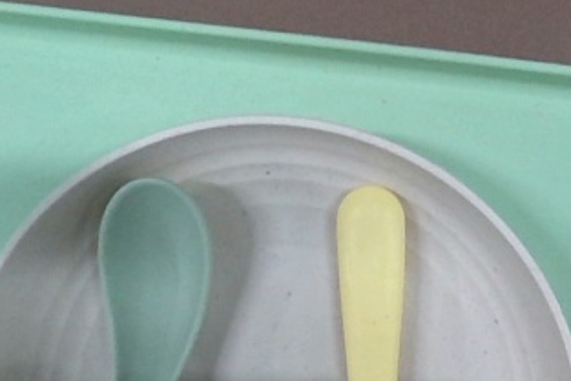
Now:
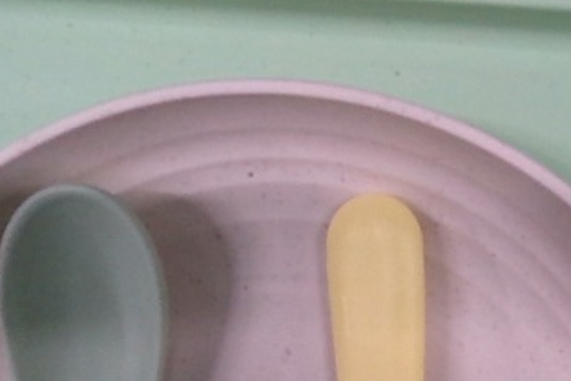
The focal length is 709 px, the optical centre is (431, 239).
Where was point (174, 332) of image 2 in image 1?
[212, 278]
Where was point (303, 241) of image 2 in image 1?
[303, 219]
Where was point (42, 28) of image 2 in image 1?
[123, 59]
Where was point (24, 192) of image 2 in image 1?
[120, 179]
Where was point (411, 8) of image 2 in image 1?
[385, 59]
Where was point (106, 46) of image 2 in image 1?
[169, 75]
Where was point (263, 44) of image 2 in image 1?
[280, 79]
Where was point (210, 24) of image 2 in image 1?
[243, 63]
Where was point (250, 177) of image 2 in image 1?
[268, 174]
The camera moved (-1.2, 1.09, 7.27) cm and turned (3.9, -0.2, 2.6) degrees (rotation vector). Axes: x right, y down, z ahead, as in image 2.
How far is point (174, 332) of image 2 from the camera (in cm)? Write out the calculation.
In image 1: (212, 278)
Lens distortion: small
Without the rotation = (212, 278) rotated by (-3.9, 0.2, -2.6) degrees = (216, 337)
Parallax in x = 216 - 174 = 42 px
Pixels from centre = 216 - 431 = -215 px
Depth = (focal length * move right - pixels from centre * move ahead) / parallax = (709 * (-1.2) - (-215) * 7.27) / 42 = (-850.8 - (-1563.05)) / 42 = 712.25 / 42 = 17.0 cm
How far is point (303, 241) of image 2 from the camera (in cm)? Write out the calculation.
In image 1: (303, 219)
Lens distortion: small
Without the rotation = (303, 219) rotated by (-3.9, 0.2, -2.6) degrees = (306, 273)
Parallax in y = 273 - 241 = 32 px
Pixels from centre = 273 - 239 = 34 px
Depth = (focal length * move down - pixels from centre * move ahead) / parallax = (709 * 1.09 - 34 * 7.27) / 32 = (772.81 - 247.18) / 32 = 525.63 / 32 = 16.4 cm
